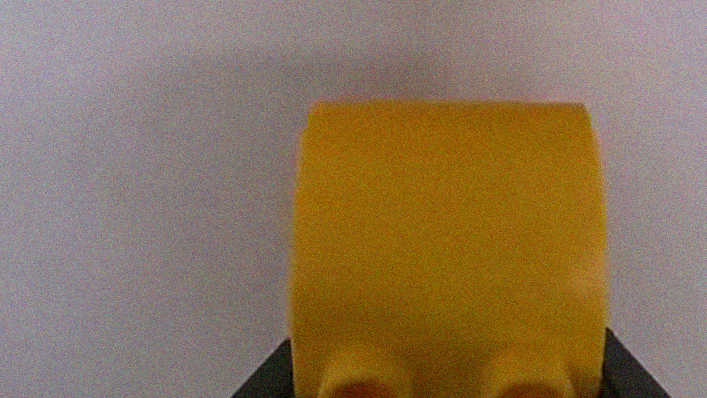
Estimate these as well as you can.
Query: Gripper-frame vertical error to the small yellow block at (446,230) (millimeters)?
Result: Nudge it 29 mm up.
